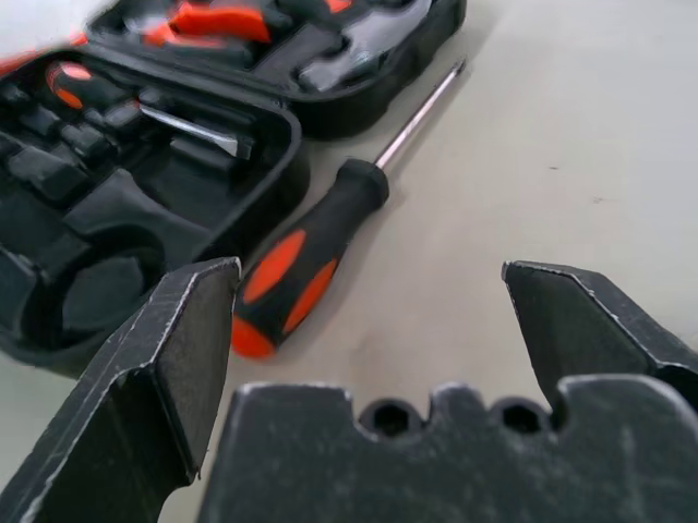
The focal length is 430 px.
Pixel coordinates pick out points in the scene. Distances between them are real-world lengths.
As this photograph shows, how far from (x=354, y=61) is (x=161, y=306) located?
16.7 centimetres

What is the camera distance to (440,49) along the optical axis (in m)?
0.223

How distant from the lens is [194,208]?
0.184 metres

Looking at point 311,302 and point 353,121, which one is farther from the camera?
point 353,121

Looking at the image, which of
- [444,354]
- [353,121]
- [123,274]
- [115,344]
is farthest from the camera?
[353,121]

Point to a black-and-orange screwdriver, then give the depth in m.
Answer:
(315, 245), 0.148 m

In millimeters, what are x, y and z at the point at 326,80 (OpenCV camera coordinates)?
(-8, -81, 196)

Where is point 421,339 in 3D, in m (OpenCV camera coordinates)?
(0.025, 0.027, 0.140)

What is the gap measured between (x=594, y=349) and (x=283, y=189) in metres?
0.121

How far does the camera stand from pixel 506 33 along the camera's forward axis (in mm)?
223

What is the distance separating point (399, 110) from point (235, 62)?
0.296 feet

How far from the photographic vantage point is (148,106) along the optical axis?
22.1 centimetres

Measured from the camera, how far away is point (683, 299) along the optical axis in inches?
5.19

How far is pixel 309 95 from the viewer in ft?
0.619

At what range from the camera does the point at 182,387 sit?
65mm

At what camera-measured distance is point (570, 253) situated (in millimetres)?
148

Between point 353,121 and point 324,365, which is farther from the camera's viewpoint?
point 353,121

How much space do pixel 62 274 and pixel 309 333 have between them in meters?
0.104
